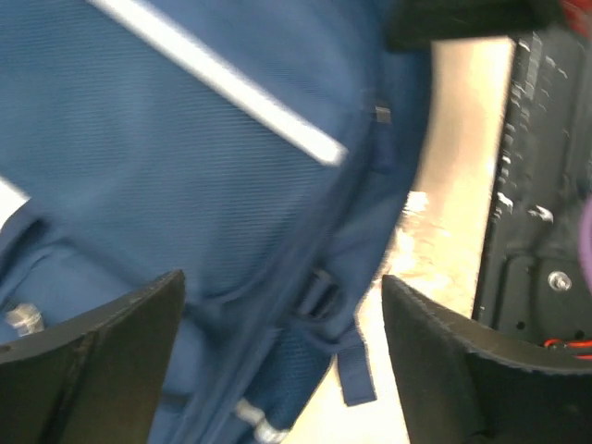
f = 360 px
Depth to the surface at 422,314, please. ~9.9 centimetres
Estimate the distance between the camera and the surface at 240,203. ~17.0 centimetres
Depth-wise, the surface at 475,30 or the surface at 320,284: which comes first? The surface at 475,30
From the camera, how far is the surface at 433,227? ~26.9 centimetres
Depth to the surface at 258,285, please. ~18.7 centimetres
